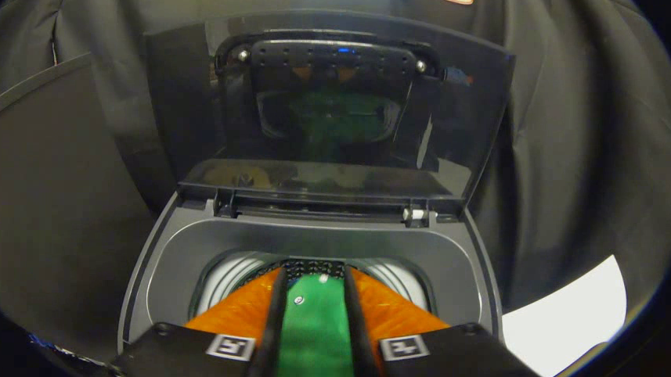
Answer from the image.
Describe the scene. A gripper with orange fingers and black-and-white square markers reaches toward the opening of a grey top-loading machine, with something green between the fingers. The machine's dark, glossy lid stands raised behind the opening. Dark fabric hangs around it, and a white sheet-like item lies at the lower right.
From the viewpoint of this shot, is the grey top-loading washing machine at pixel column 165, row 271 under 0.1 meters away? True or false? False
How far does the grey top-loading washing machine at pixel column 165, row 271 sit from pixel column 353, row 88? 0.285 meters
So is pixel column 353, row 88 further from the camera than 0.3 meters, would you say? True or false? False
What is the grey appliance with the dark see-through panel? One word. Washer
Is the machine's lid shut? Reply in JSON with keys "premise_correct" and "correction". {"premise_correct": false, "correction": "The lid is open."}
